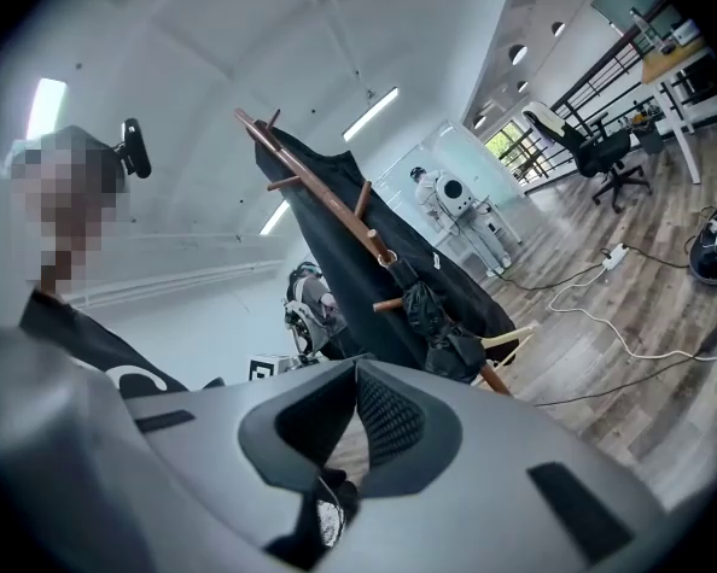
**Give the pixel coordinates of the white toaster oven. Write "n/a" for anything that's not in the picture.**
n/a

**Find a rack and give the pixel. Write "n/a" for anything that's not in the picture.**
(325, 187)

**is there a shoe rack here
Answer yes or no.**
No

